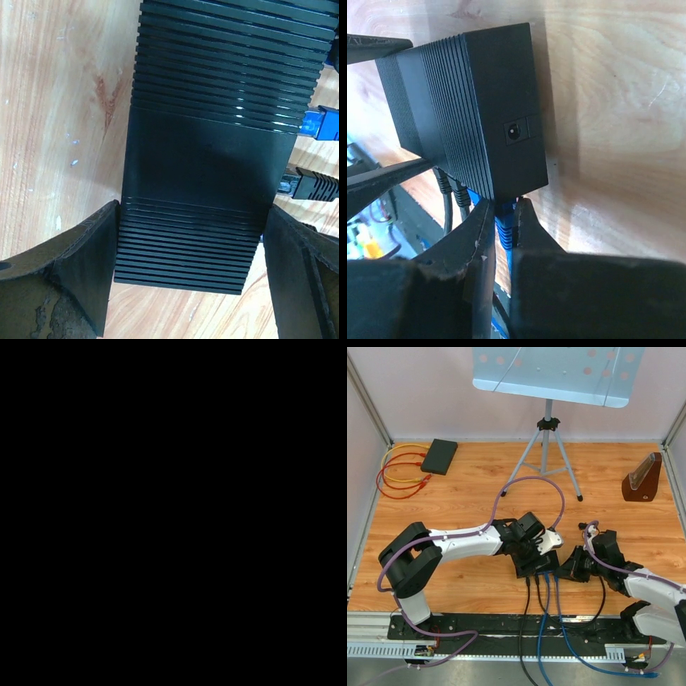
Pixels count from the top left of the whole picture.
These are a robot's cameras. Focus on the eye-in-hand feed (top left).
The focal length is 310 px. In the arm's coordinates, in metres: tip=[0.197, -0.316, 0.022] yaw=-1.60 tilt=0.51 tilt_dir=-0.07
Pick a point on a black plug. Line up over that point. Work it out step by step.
Black plug: at (310, 187)
Going straight down, the gripper lands at: (192, 208)
Gap right in the image ≈ 0.056 m
Gap up in the image ≈ 0.014 m
Image right, in the arm's axes = (cos(yaw), sin(yaw)) = (cos(-1.60), sin(-1.60)) = (-0.029, -1.000)
Image up, in the arm's axes = (-sin(yaw), cos(yaw)) = (1.000, -0.029)
Move = gap right · image right + gap up · image up = 0.056 · (-0.029, -1.000) + 0.014 · (1.000, -0.029) = (0.012, -0.056) m
New position = tip + move = (0.197, -0.316) + (0.012, -0.056) = (0.209, -0.372) m
Distance to move = √(0.012² + (-0.056)²) = 0.057 m
Lined up already (within 0.02 m)? 0.057 ≥ 0.02, so no
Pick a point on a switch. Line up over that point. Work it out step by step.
Switch: at (208, 141)
Going straight down, the gripper lands at: (192, 208)
Gap right in the image ≈ 0.006 m
Gap up in the image ≈ 0.038 m
Image right, in the arm's axes = (cos(yaw), sin(yaw)) = (cos(-1.60), sin(-1.60)) = (-0.029, -1.000)
Image up, in the arm's axes = (-sin(yaw), cos(yaw)) = (1.000, -0.029)
Move = gap right · image right + gap up · image up = 0.006 · (-0.029, -1.000) + 0.038 · (1.000, -0.029) = (0.038, -0.007) m
New position = tip + move = (0.197, -0.316) + (0.038, -0.007) = (0.235, -0.323) m
Distance to move = √(0.038² + (-0.007)²) = 0.039 m
Lined up already (within 0.02 m)? 0.039 ≥ 0.02, so no
